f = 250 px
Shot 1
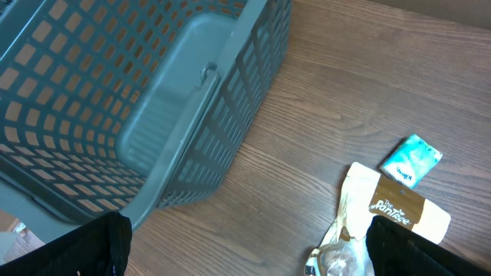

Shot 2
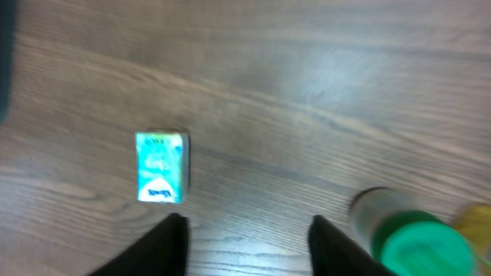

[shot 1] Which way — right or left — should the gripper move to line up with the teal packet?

Right.

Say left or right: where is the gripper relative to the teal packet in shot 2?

Right.

